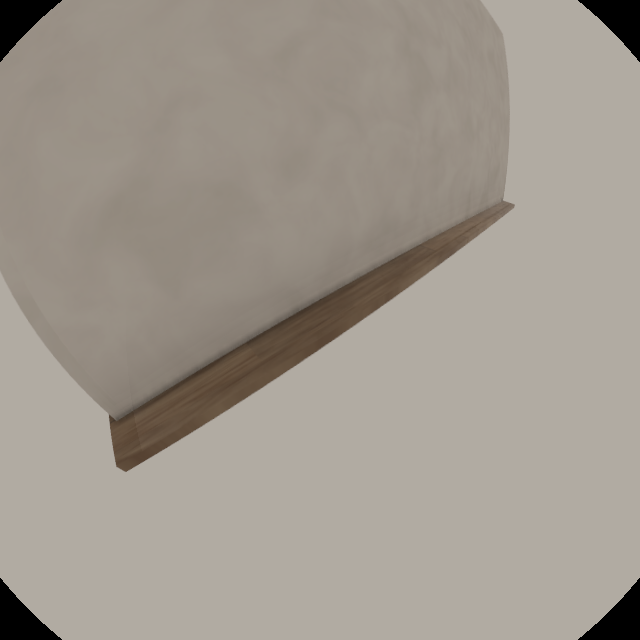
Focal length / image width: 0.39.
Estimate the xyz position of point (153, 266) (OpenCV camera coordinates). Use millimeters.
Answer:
(-464, -149, 572)

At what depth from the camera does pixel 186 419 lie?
0.668 metres

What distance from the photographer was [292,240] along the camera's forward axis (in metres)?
0.849

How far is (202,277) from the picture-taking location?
69.2 cm

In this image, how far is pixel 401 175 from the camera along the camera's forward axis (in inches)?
41.37

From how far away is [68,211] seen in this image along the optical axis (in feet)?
1.101

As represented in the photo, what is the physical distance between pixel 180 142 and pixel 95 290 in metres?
0.454

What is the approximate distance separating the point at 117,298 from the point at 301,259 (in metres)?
0.652

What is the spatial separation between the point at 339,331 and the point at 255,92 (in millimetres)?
889

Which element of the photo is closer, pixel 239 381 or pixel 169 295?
pixel 169 295

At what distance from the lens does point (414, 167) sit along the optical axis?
1084 millimetres

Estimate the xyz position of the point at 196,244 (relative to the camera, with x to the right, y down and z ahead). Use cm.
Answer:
(-35.7, -21.8, 63.2)

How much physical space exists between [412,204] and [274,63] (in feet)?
3.336

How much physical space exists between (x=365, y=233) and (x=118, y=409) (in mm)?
1259

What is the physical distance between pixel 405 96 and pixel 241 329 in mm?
1323

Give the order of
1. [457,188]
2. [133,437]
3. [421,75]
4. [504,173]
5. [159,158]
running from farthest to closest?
[504,173] → [457,188] → [421,75] → [133,437] → [159,158]

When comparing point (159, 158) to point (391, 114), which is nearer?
point (159, 158)

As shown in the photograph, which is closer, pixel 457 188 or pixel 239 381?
pixel 239 381

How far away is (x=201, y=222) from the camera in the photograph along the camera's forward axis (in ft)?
2.003

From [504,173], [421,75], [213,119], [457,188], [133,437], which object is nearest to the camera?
[213,119]

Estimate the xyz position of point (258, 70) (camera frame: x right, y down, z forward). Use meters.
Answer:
(-0.180, -0.732, 0.445)

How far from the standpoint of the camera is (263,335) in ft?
3.088

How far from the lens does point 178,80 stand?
34.3cm
